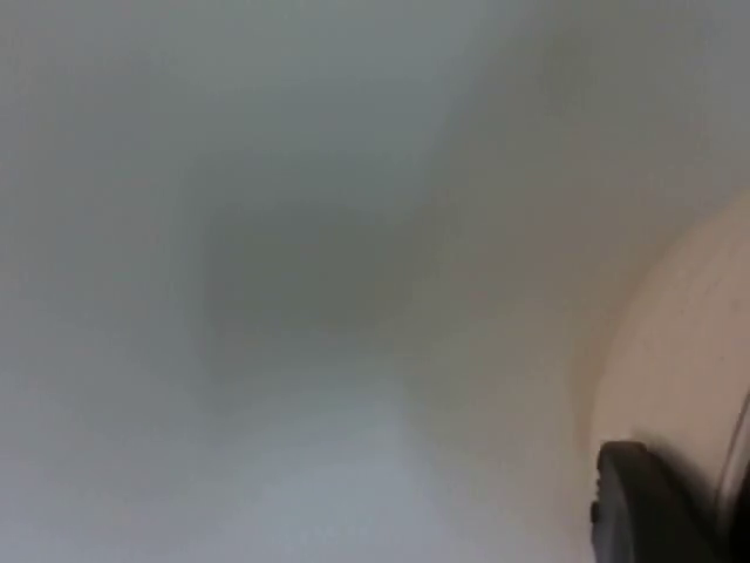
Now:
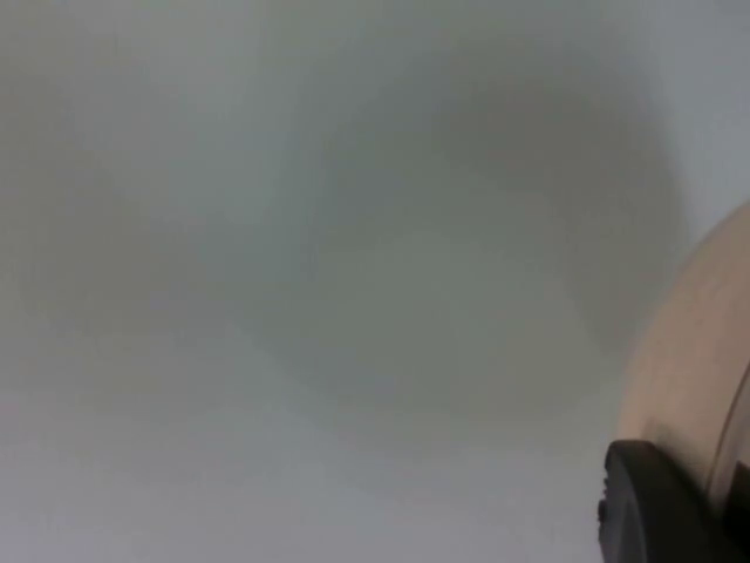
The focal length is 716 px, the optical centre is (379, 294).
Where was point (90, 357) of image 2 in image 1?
out of view
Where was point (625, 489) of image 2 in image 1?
on the gripper
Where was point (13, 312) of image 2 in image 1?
out of view
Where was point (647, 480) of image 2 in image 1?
on the gripper
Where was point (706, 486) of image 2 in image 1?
on the gripper
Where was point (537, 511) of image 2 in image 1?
out of view
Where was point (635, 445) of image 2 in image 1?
on the gripper
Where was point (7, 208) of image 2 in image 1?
out of view
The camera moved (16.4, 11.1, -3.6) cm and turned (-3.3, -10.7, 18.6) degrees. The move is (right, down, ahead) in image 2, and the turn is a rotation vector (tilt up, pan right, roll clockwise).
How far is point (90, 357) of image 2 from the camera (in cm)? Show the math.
Match in image 1: out of view, so can't triangulate
Depth ≈ 20.3 cm
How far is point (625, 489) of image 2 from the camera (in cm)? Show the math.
Match in image 1: it moves with the camera, so can't triangulate
Depth ≈ 10.6 cm
